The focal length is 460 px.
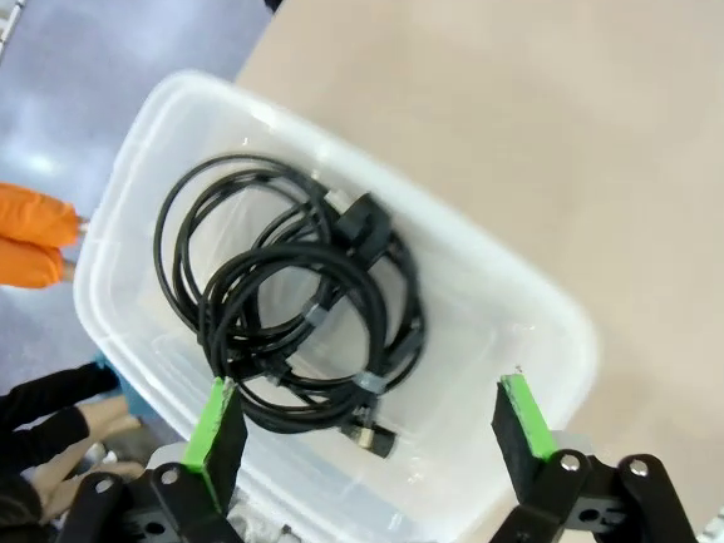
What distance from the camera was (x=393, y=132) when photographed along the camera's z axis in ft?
1.135

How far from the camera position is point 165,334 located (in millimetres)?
357

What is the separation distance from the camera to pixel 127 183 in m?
0.301

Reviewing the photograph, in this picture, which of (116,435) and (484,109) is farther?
(116,435)

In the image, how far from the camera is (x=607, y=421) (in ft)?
1.014

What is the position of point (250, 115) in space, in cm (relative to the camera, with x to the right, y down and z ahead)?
(-6.9, -9.6, 26.5)

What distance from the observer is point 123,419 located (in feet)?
4.582

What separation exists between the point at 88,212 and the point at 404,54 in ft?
5.520

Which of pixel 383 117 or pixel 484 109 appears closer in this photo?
pixel 484 109

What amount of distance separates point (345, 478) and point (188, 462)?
0.826 feet

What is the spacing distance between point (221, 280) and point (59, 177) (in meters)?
1.845

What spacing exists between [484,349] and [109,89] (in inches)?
71.71

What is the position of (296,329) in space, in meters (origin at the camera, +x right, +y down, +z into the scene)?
(-0.047, 0.041, 0.320)

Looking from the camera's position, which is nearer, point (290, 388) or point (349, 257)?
point (349, 257)

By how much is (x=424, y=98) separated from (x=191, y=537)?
13.09 inches

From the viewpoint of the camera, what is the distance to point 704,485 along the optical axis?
28.1cm

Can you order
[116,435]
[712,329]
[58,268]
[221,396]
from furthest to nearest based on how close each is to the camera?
[116,435] > [58,268] > [712,329] > [221,396]

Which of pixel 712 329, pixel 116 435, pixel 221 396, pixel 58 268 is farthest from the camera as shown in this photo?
pixel 116 435

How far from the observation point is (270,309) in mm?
370

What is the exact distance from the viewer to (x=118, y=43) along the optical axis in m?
1.522

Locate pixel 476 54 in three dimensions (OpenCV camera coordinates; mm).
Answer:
(89, -170, 321)

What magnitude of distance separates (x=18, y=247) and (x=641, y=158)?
145.3 cm

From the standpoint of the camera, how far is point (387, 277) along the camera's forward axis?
337mm
